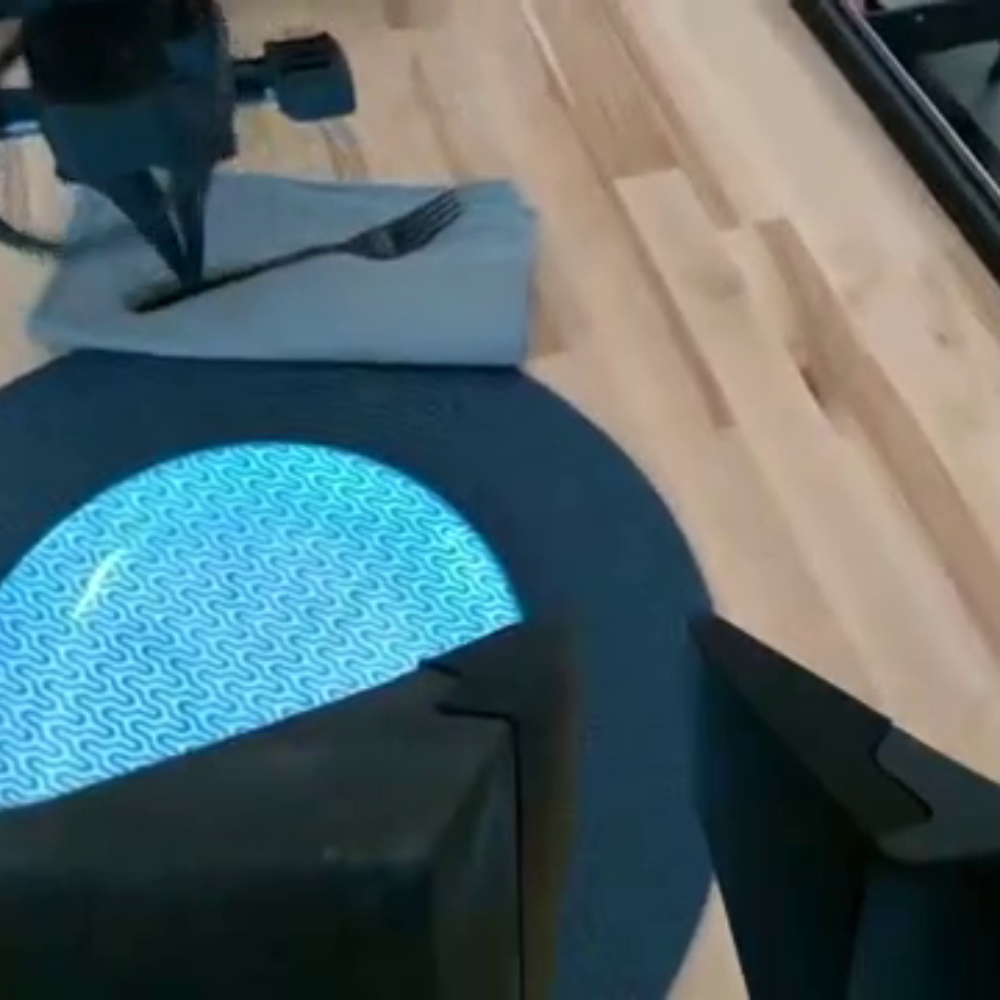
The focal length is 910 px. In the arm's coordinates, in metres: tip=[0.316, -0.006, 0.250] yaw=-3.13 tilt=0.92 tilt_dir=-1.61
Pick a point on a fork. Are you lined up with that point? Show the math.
Fork: pixel (334, 248)
Going straight down, the gripper lands at: (538, 928)
Error right in the image ≈ -0.108 m
Error up in the image ≈ 0.318 m
Image right, in the arm's axes = (cos(yaw), sin(yaw)) = (cos(-3.13), sin(-3.13)) = (-1.000, -0.012)
Image up, in the arm's axes = (-sin(yaw), cos(yaw)) = (0.012, -1.000)
Move = error right * image right + error up * image up = -0.108 * (-1.000, -0.012) + 0.318 * (0.012, -1.000) = (0.112, -0.317) m
Target = tip + move = (0.316, -0.006) + (0.112, -0.317) = (0.428, -0.323) m
Distance to move = sqrt(0.112^2 + (-0.317)^2) = 0.336 m
Lined up (within 0.02 m)? 0.336 >= 0.02, so no
